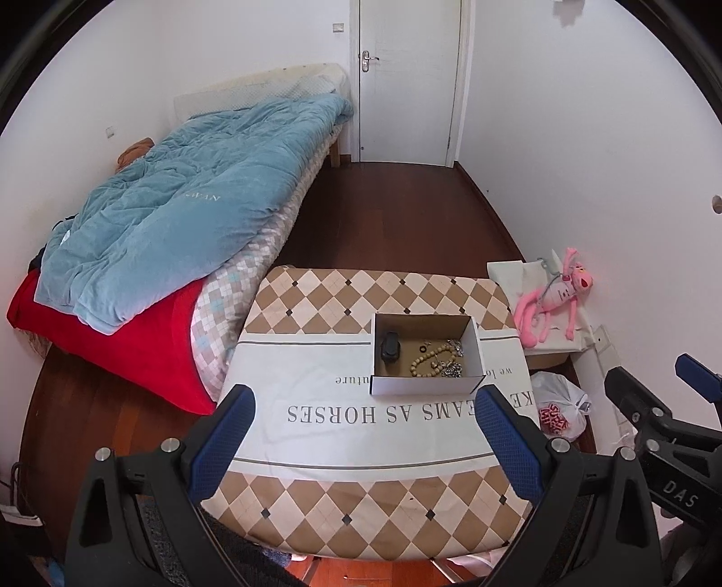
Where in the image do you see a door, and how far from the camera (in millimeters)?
(406, 81), 1642 millimeters

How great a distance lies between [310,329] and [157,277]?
0.344 meters

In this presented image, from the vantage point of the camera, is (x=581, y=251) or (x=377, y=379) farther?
(x=581, y=251)

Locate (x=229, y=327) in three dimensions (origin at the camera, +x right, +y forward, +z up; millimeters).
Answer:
(-283, 538, -44)

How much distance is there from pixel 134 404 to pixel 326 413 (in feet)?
3.255

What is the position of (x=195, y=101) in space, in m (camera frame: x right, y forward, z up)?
(-1.456, 1.564, 1.779)

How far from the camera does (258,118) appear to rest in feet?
4.678

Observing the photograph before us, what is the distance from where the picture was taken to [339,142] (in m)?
2.101

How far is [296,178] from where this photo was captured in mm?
834

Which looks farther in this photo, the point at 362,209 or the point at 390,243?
the point at 362,209

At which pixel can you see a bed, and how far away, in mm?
(253, 252), 673 mm

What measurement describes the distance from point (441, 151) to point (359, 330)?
2.262 metres

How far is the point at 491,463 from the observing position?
354 mm

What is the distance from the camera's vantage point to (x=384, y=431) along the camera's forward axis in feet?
1.316

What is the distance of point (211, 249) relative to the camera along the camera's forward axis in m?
0.541

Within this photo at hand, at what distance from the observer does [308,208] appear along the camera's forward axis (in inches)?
66.47

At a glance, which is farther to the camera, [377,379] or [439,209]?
[439,209]

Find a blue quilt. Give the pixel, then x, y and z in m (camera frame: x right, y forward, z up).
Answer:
(190, 202), at (-0.411, 0.533, 0.249)

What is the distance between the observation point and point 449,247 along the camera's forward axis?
1439 millimetres

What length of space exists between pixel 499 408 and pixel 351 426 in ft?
1.175
